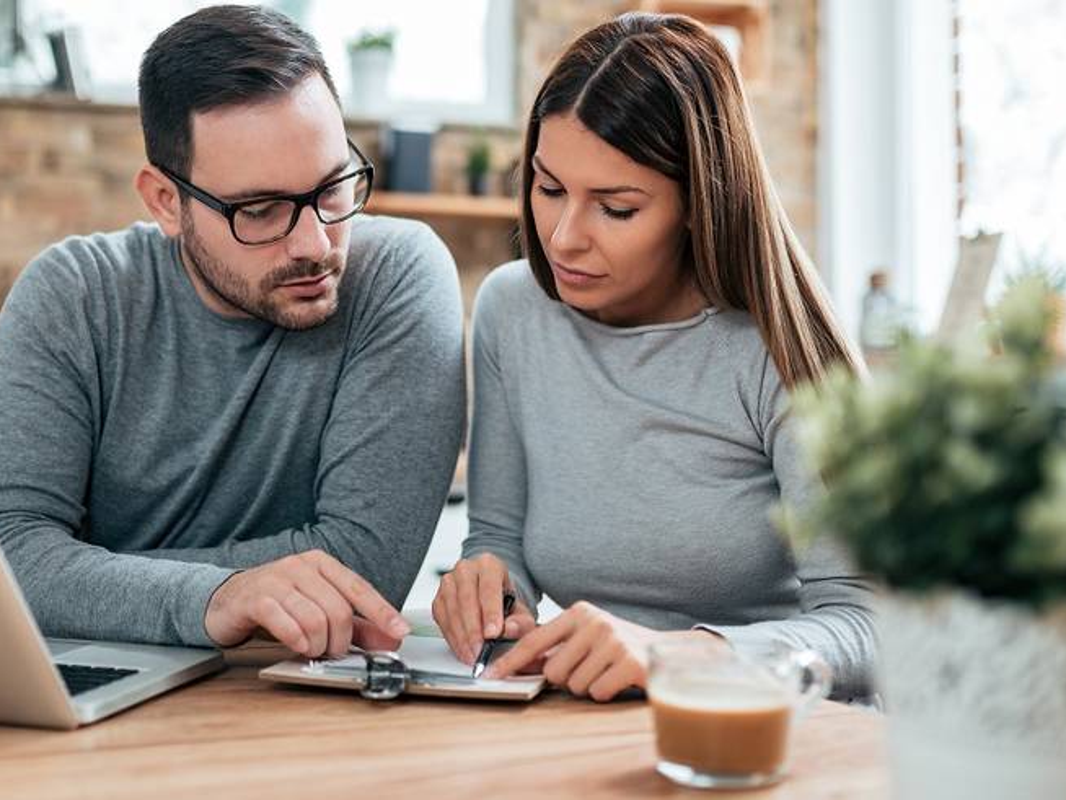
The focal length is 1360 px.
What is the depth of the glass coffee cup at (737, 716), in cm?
76.0
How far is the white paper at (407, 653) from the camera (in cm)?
109.5
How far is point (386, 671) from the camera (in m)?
0.991
